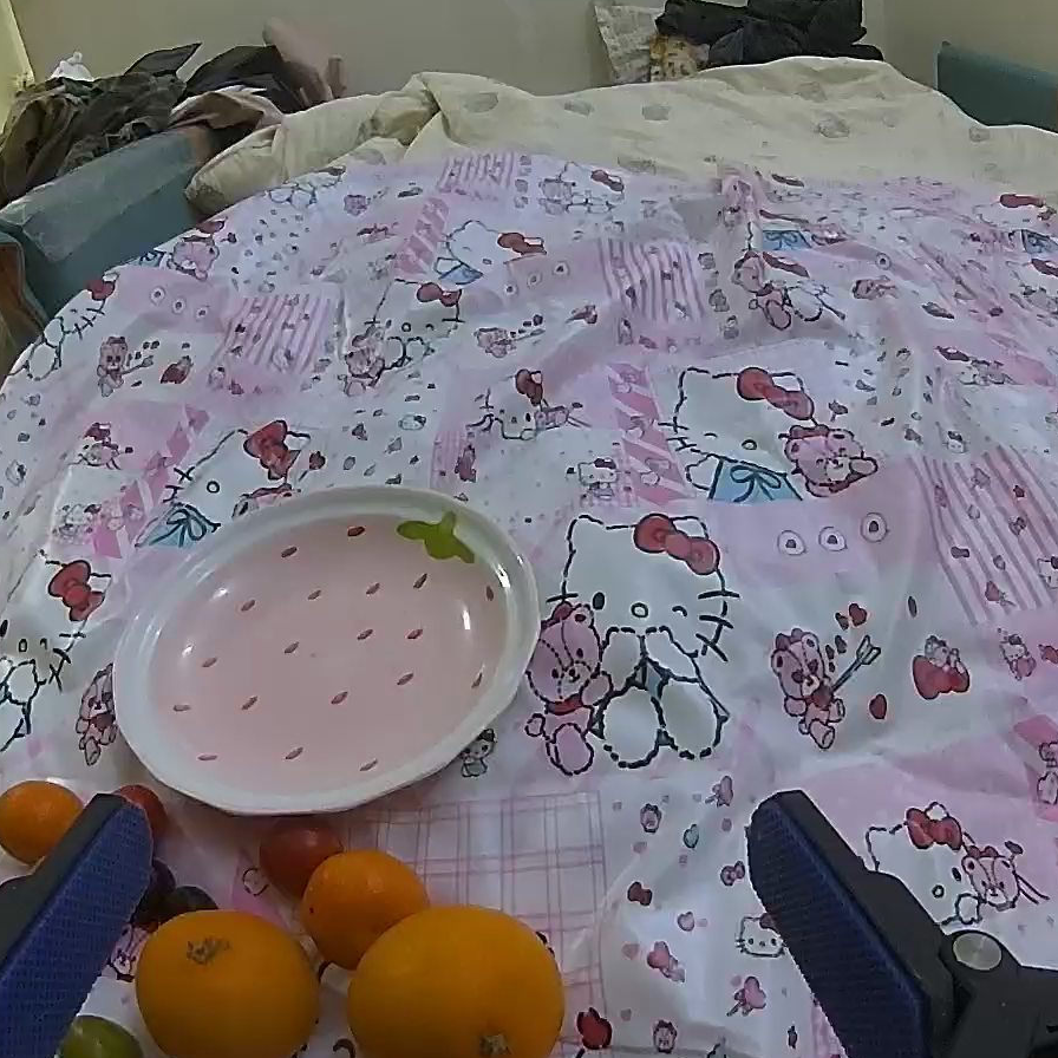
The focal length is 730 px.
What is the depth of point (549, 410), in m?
0.448
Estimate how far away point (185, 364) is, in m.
0.544
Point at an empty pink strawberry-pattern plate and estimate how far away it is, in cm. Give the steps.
Position in the image: (327, 653)
Endpoints: (124, 737), (530, 566)
Apparent size = √((530 − 124)² + (737 − 566)²) = 441 px
Actual size ≈ 19.8 cm
Depth = focal length × actual size ÷ apparent size = 730 × 19.8 ÷ 441 = 32.8 cm
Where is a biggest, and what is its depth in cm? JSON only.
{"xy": [454, 1001], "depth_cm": 17.5}
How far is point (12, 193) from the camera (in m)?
0.771
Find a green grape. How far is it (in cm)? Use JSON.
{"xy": [103, 1051], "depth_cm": 19.2}
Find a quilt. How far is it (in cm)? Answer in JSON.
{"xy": [894, 576], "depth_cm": 29.4}
